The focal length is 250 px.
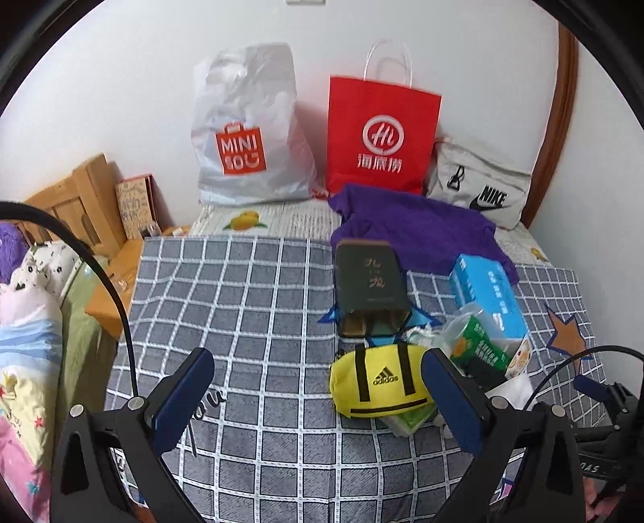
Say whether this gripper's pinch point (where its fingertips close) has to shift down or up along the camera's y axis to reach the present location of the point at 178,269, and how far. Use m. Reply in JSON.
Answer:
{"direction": "up", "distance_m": 0.051}

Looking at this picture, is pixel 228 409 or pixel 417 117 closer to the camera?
pixel 228 409

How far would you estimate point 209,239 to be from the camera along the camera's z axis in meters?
0.382

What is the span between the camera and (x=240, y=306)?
32.7cm

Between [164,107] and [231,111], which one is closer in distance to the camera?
[231,111]

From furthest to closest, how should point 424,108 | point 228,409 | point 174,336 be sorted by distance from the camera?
point 424,108
point 174,336
point 228,409

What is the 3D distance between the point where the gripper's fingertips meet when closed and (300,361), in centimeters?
15.9

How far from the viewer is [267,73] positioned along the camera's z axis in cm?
28.9

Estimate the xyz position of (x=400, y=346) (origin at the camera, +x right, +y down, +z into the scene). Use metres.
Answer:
(0.088, 0.071, 0.248)

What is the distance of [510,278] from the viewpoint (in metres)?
0.366

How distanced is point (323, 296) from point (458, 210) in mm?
402

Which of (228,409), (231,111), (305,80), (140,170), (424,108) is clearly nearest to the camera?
(228,409)

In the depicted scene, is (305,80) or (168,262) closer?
(168,262)

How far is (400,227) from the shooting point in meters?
0.456

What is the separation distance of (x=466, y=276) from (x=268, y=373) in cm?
30.6

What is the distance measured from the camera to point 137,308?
321 millimetres

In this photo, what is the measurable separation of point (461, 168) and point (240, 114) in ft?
1.584

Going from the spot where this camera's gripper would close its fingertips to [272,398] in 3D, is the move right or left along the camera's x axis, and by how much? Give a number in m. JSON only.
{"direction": "left", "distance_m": 0.049}

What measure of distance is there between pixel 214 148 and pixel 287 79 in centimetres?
18.2

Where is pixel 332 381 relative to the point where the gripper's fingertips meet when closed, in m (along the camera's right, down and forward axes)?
(0.015, 0.069, 0.108)

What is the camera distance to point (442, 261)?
1.206 feet

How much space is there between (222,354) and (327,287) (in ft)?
0.560

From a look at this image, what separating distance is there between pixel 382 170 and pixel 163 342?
519mm

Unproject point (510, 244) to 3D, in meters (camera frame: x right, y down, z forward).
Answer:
(0.483, -0.087, 0.478)

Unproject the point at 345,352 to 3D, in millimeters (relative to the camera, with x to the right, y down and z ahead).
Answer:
(33, 88, 288)

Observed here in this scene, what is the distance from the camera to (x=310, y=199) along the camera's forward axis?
52.5cm

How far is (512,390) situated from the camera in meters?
0.178
